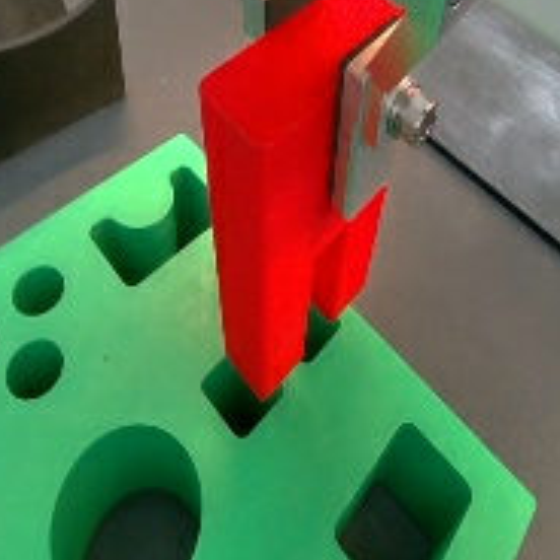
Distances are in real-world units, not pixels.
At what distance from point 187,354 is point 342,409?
0.069 meters

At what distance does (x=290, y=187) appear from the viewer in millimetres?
131

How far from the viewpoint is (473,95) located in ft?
1.201

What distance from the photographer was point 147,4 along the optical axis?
44.4 cm

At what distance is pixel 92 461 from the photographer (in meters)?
0.193

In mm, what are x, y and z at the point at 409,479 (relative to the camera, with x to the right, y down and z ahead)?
(60, 69, 223)

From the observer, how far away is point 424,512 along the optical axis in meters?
0.225

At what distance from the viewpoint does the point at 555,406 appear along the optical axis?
0.273 metres

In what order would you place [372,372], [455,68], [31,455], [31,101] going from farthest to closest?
[455,68] > [31,101] > [372,372] > [31,455]

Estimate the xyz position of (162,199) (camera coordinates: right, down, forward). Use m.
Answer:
(-0.062, -0.032, 0.254)

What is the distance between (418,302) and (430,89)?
0.509ft

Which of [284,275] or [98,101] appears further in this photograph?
[98,101]

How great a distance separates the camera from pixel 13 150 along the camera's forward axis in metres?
0.328

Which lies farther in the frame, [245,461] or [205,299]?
[205,299]

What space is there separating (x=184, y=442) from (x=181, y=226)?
0.127 m

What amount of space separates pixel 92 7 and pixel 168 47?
10.0 centimetres

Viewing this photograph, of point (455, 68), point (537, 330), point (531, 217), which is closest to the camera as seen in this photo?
point (537, 330)

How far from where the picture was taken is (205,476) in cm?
18.6

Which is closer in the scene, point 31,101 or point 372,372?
point 372,372

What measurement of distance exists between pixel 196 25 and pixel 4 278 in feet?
0.928

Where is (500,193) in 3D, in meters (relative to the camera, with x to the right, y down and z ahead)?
(0.166, -0.049, 0.352)

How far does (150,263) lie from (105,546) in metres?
0.105

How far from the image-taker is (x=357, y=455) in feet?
0.644
